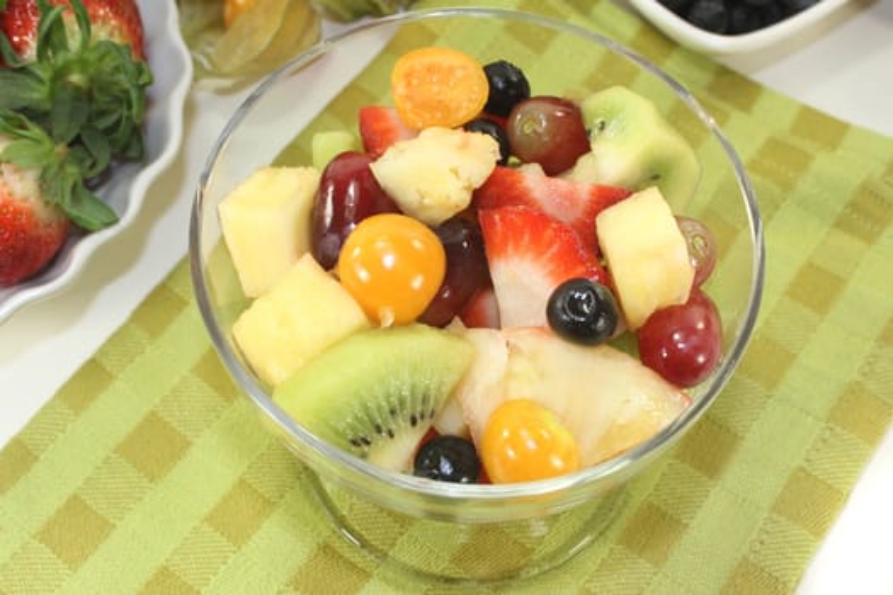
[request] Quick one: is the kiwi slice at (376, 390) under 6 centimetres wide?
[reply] Yep
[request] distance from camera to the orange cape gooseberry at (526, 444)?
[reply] ~31.0 centimetres
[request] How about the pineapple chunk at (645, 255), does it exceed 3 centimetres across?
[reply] Nope
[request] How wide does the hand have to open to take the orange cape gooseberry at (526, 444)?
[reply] ~1.8 centimetres
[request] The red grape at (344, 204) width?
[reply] ~1.7 centimetres
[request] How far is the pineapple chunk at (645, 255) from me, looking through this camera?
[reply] ~33.0 centimetres
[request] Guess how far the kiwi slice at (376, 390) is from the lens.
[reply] ~31.8 centimetres
